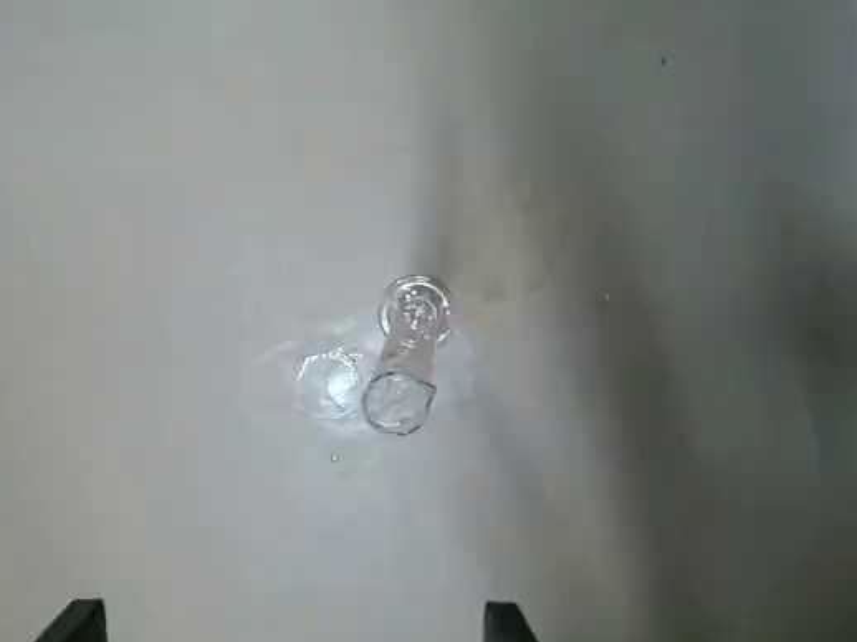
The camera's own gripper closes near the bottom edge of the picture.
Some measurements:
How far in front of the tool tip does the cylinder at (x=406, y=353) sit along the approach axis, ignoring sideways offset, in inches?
Approximately 14.7 inches
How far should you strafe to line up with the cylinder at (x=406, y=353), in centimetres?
Right 6.0 centimetres
